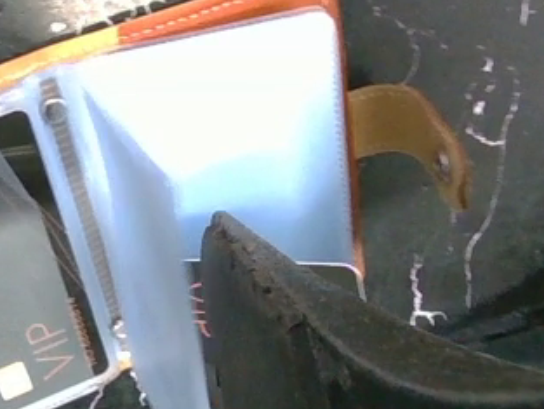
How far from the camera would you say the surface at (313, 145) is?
203 millimetres
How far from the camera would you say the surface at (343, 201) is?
215 millimetres
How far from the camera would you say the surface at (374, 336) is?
91 millimetres
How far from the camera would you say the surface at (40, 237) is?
184 millimetres
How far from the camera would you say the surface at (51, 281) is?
191 millimetres
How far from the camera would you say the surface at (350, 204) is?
223 millimetres
